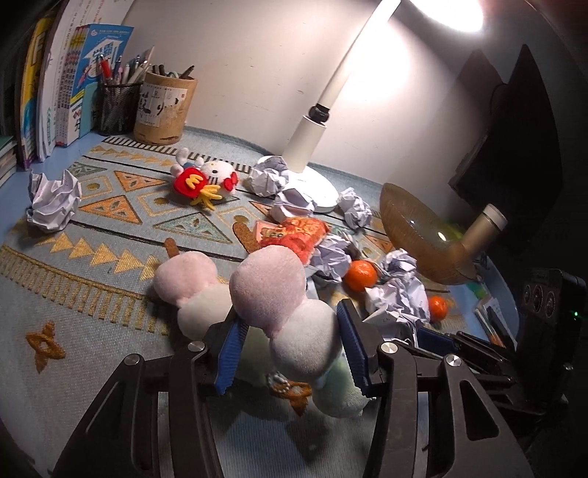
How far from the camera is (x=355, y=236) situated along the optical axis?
0.356m

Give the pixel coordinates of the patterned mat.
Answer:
(91, 257)

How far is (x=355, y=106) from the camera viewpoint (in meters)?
0.387

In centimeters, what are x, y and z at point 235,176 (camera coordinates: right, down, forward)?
(-7.0, -8.5, 26.6)

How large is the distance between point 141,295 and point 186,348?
0.106 m

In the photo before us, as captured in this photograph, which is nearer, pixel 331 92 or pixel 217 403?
pixel 217 403

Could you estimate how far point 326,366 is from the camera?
96mm

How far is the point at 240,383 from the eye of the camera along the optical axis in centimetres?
13.6

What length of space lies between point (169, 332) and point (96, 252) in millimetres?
103

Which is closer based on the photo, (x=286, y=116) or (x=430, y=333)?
(x=430, y=333)

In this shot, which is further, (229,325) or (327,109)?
(327,109)

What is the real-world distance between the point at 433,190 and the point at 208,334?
2.257ft

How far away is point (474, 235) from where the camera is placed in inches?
15.58

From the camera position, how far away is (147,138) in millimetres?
286

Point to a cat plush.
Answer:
(211, 180)

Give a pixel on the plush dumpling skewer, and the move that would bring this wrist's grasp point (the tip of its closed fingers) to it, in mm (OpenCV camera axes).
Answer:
(283, 305), offset (-3, -8, -30)

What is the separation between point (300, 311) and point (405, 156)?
533 millimetres

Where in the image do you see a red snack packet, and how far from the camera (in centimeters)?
[294,235], 19.7 centimeters

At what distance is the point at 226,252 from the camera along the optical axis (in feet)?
0.721

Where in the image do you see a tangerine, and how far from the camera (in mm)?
[361, 275], 244 mm

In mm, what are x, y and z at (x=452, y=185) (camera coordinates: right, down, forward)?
(389, -144, 429)

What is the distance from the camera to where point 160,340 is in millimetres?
131
